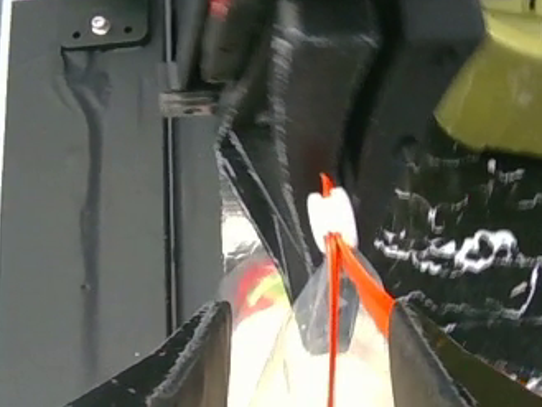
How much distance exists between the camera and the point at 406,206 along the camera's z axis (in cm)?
45.2

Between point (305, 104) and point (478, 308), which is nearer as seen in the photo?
point (305, 104)

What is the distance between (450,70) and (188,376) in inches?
3.97

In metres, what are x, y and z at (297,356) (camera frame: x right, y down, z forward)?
(0.009, 0.049, 0.205)

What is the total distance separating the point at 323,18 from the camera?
0.465 feet

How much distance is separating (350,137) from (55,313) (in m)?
0.335

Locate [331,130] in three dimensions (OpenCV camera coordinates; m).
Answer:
(0.016, -0.018, 0.166)

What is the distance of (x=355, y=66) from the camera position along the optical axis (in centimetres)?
14.8

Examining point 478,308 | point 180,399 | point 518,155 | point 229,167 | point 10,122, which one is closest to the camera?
point 180,399

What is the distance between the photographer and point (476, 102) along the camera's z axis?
37.5cm

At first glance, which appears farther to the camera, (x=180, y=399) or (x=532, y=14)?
(x=532, y=14)

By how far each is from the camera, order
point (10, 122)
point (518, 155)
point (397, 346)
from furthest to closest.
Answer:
point (10, 122), point (518, 155), point (397, 346)

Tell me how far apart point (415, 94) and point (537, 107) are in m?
0.225

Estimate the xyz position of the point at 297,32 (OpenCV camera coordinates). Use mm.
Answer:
(6, -36, 139)

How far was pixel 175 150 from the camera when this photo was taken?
0.483 m

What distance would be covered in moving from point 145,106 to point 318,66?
36.7cm

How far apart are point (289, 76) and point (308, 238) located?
0.055 meters

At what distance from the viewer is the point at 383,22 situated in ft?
0.502

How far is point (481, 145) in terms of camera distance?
0.443m

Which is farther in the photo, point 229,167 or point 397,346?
point 229,167

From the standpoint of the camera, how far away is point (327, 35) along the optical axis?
0.460ft

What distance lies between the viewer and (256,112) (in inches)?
7.64

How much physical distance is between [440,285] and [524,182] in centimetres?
9.8
